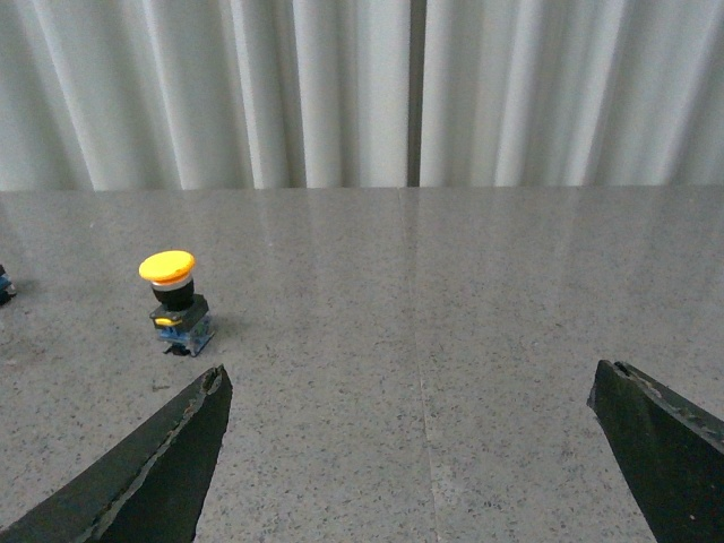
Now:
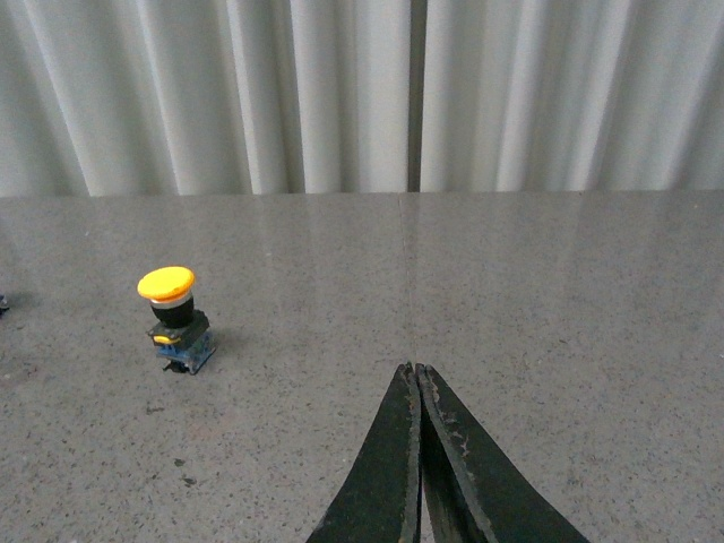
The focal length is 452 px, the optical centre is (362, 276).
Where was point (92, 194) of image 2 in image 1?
[96, 188]
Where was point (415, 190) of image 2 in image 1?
[415, 185]
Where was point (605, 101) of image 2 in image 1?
[602, 97]
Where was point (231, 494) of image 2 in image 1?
[235, 465]
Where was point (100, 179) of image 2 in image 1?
[104, 174]
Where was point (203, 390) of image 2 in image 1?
[207, 370]
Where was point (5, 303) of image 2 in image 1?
[12, 289]
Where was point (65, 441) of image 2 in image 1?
[73, 416]
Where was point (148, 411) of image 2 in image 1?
[154, 388]
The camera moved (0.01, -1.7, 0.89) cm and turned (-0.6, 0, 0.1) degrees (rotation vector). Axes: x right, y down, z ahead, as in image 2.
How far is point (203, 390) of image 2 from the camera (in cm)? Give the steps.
Same point in image 1: (207, 370)
Lens distortion: small
Corrected for the turn = (207, 370) rotated by (0.6, 0, -0.1) degrees = (207, 365)
Parallax in y = 365 - 390 = -25 px
Pixels from centre = 365 - 276 = 89 px
Depth = (focal length · move down - pixels from centre · move ahead) / parallax = (452 · (-1.7) - 89 · 0.89) / (-25) = (-768.4 - 79.21) / (-25) = -847.61 / (-25) = 33.9 cm
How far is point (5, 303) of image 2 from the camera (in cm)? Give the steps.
Same point in image 1: (12, 289)
Lens distortion: small
Corrected for the turn = (12, 289) rotated by (0.6, 0, -0.1) degrees = (12, 285)
Parallax in y = 285 - 303 = -18 px
Pixels from centre = 285 - 276 = 9 px
Depth = (focal length · move down - pixels from centre · move ahead) / parallax = (452 · (-1.7) - 9 · 0.89) / (-18) = (-768.4 - 8.01) / (-18) = -776.41 / (-18) = 43.1 cm
